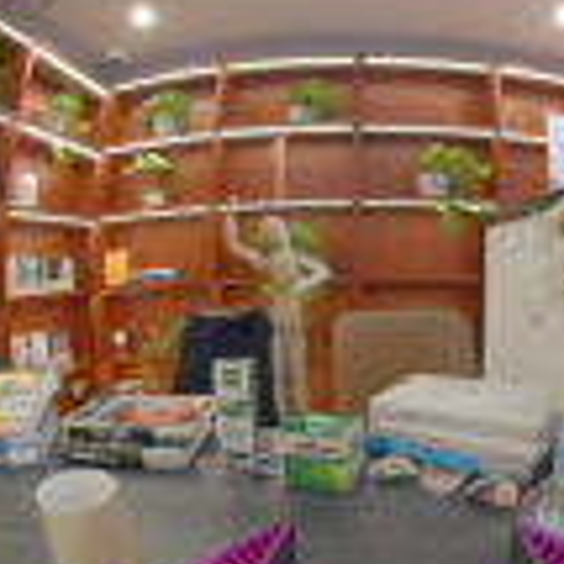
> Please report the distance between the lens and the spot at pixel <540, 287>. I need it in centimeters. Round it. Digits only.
45
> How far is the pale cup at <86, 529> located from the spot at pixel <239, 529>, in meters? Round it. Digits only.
0.18
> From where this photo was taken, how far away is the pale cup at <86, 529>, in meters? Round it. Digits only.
0.30
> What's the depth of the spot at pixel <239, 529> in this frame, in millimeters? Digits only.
424
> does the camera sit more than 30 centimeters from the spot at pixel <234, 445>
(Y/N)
Y
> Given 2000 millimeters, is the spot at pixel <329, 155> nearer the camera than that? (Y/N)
N
